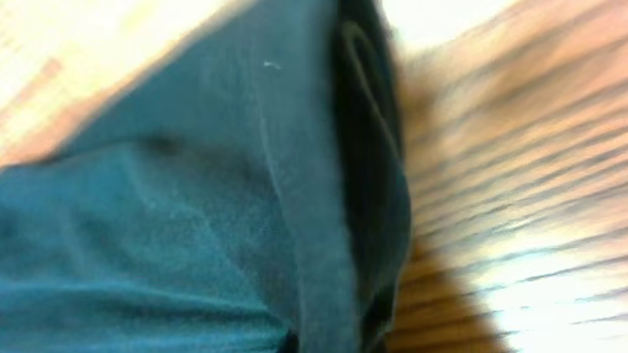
(1) How do the spot at (x=497, y=124) and the spot at (x=140, y=216) compare, which is closer to the camera? Reply in plain English.
Solution: The spot at (x=497, y=124), I think.
(2) Taking 300 mm as the threshold, is the spot at (x=584, y=328) beyond it from the camera? (yes/no)
Solution: no
(3) What distance is the spot at (x=53, y=178) from the camera at? Answer in millimeters. Reply in plain English.
Solution: The spot at (x=53, y=178) sits about 169 mm away.
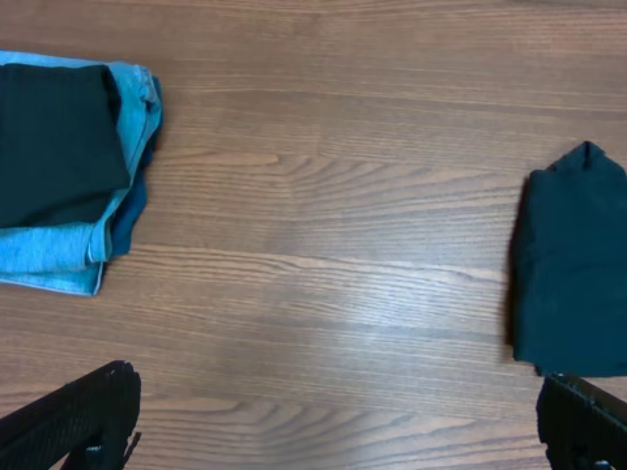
(4) How do the spot at (x=575, y=206) and the spot at (x=421, y=90) compare, which is closer to the camera? Reply in plain English.
Solution: The spot at (x=575, y=206), I think.
(5) Taking 220 mm as the threshold, is the spot at (x=328, y=428) beyond it from the camera? (yes/no)
Solution: yes
(6) What distance is the spot at (x=96, y=354) from the camera at? Answer in millimeters. Reply in plain English.
Solution: The spot at (x=96, y=354) sits about 481 mm away.
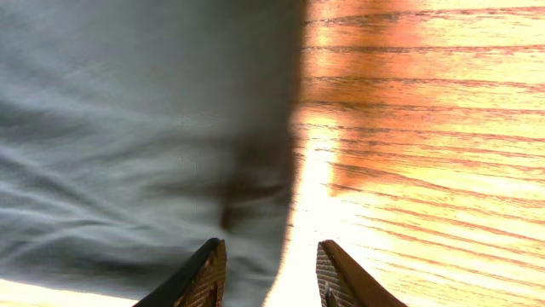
(7) How do the spot at (x=418, y=70) and the spot at (x=335, y=192) compare, which is closer to the camera? Reply in plain English.
Solution: The spot at (x=418, y=70), I think.
(8) Taking 100 mm as the threshold, is the spot at (x=461, y=25) beyond it from the camera? (yes/no)
Solution: no
(9) What distance is the spot at (x=96, y=146) from the camera at? Answer in millimeters. Reply in plain English.
Solution: The spot at (x=96, y=146) sits about 122 mm away.
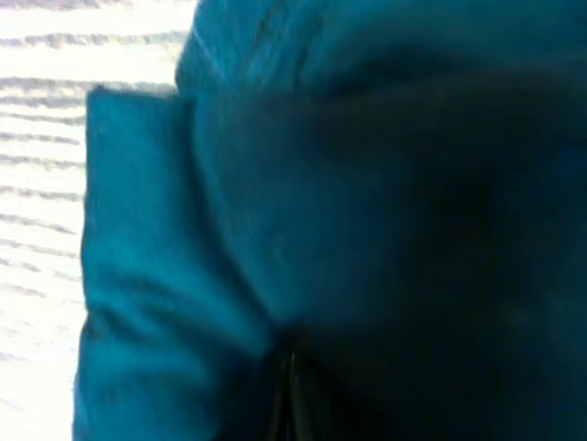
(10) Taking 60 mm as the threshold, is the spot at (x=257, y=223) beyond it from the camera? (yes/no)
Solution: yes
(11) What distance is the spot at (x=540, y=132) from the camera at? Answer in millimeters. Reply in plain English.
Solution: The spot at (x=540, y=132) sits about 92 mm away.
